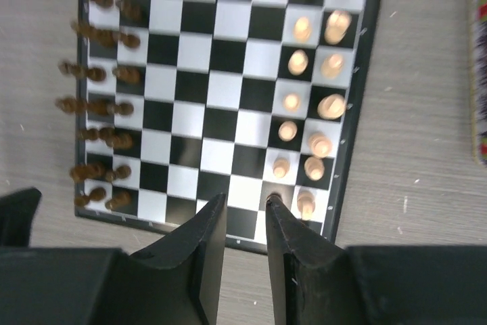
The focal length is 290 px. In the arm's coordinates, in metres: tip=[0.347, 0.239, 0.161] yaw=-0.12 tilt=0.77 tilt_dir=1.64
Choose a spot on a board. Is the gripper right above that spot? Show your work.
Board: pixel (218, 45)
Spot straight below the gripper: (270, 168)
Gap right in the image ~ -0.048 m
Gap up in the image ~ 0.113 m
Image right, in the arm's axes = (cos(yaw), sin(yaw)) = (cos(-0.12), sin(-0.12)) = (0.993, -0.120)
Image up, in the arm's axes = (-sin(yaw), cos(yaw)) = (0.120, 0.993)
Move = gap right * image right + gap up * image up = -0.048 * (0.993, -0.120) + 0.113 * (0.120, 0.993) = (-0.034, 0.118) m
New position = tip + move = (0.347, 0.239) + (-0.034, 0.118) = (0.313, 0.357) m
Distance to move = sqrt((-0.034)**2 + 0.118**2) = 0.123 m
Lined up (within 0.02 m)? 0.123 >= 0.02, so no
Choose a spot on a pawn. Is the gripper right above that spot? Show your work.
Pawn: pixel (97, 194)
Spot straight below the gripper: (270, 168)
Gap right in the image ~ -0.181 m
Gap up in the image ~ -0.031 m
Image right, in the arm's axes = (cos(yaw), sin(yaw)) = (cos(-0.12), sin(-0.12)) = (0.993, -0.120)
Image up, in the arm's axes = (-sin(yaw), cos(yaw)) = (0.120, 0.993)
Move = gap right * image right + gap up * image up = -0.181 * (0.993, -0.120) + (-0.031) * (0.120, 0.993) = (-0.183, -0.009) m
New position = tip + move = (0.347, 0.239) + (-0.183, -0.009) = (0.164, 0.230) m
Distance to move = sqrt((-0.183)**2 + (-0.009)**2) = 0.183 m
Lined up (within 0.02 m)? 0.183 >= 0.02, so no
